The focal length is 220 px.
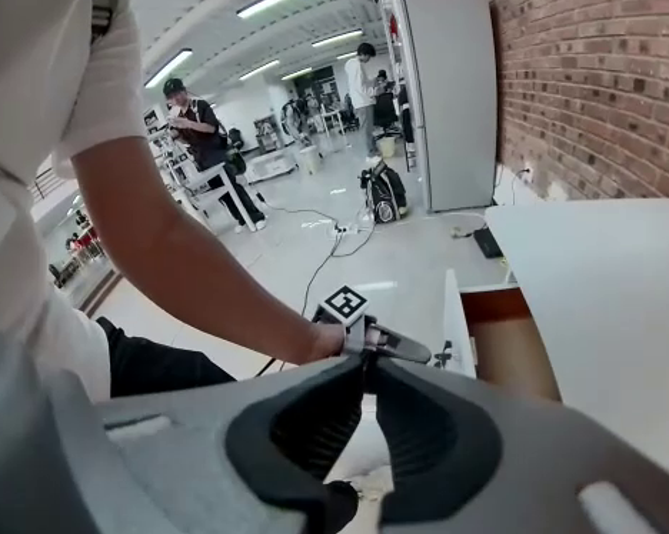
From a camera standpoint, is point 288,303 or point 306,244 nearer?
point 288,303

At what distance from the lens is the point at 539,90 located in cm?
52.2

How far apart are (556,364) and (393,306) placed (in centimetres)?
99.2

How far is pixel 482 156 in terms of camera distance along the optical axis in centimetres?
114.8

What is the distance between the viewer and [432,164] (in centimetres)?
128.6

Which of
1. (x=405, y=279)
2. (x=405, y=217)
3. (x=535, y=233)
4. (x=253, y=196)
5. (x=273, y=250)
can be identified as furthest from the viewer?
(x=253, y=196)

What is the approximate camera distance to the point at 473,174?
4.124 feet

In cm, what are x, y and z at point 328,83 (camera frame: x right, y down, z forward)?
(-30.6, -419.1, 397.9)

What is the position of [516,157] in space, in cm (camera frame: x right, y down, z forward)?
(110.6, -67.8, 92.7)

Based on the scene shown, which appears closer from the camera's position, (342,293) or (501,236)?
(501,236)

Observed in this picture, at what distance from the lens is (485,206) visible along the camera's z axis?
4.611 ft

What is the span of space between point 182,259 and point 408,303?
1.04 meters

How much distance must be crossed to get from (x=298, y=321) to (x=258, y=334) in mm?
57

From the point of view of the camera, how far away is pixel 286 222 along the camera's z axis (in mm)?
2288

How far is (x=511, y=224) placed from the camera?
9.27 inches

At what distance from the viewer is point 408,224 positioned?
1.56 meters

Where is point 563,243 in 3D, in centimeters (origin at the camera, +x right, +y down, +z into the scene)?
(29.4, -2.6, 18.1)

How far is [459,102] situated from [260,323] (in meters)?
1.53

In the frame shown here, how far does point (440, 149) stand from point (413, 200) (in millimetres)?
633

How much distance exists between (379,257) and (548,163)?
1.13 meters

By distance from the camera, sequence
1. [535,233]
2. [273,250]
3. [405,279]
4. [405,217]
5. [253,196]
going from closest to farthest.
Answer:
[535,233] → [405,279] → [405,217] → [273,250] → [253,196]

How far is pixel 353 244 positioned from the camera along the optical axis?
1.60 meters

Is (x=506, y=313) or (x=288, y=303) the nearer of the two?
(x=506, y=313)
